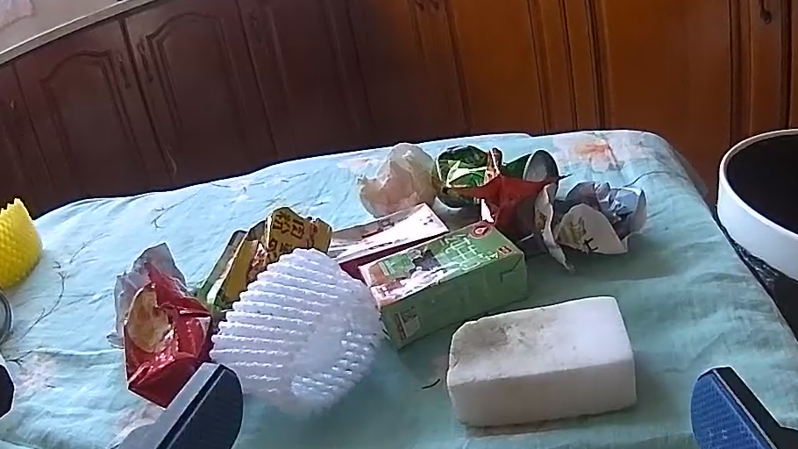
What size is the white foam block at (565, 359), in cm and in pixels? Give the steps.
Actual size ≈ 7.5 cm
Edge pixels: (446, 380), (631, 349)
Size in pixels = sqrt((631 - 446)^2 + (380 - 349)^2) = 188 px
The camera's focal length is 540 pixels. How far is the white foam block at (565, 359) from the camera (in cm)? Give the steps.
Distance = focal length * actual size / size in pixels = 540 * 7.5 / 188 = 21.5 cm
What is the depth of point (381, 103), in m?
1.722
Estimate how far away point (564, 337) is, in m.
0.220
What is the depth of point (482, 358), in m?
0.221
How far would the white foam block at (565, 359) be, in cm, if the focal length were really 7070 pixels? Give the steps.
Distance = focal length * actual size / size in pixels = 7070 * 7.5 / 188 = 282.0 cm
